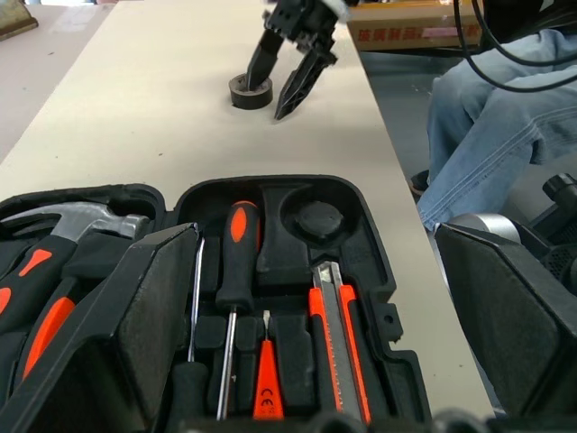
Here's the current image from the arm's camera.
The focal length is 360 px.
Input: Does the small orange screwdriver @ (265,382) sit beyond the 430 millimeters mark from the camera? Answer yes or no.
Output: no
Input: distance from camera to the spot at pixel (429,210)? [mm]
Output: I'd say 885 millimeters.
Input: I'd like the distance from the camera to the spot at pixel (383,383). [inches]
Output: It's about 7 inches away.
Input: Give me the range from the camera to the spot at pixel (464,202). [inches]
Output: About 32 inches from the camera.
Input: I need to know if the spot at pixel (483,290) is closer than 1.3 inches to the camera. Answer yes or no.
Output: no
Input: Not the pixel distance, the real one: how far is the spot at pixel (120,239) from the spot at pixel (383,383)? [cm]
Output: ~19 centimeters
